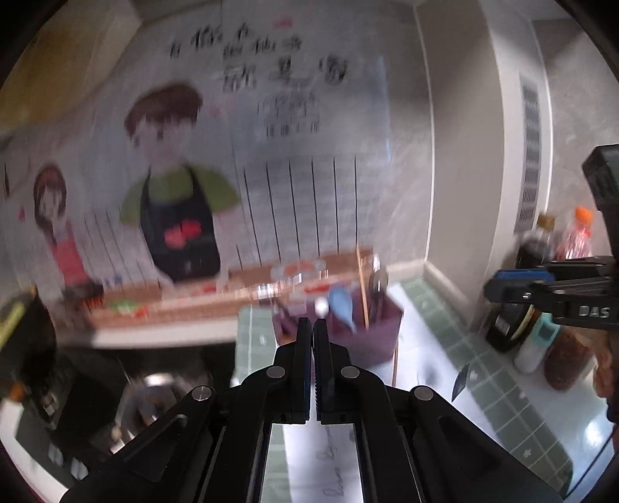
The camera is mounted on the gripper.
the surface at (232,351) observed depth ... 415 mm
the surface at (389,102) observed depth ... 365 mm
the surface at (185,318) camera range ... 492 mm
distance the surface at (409,147) to the surface at (389,102) ... 102 mm
estimated depth of the surface at (392,384) ... 325 mm
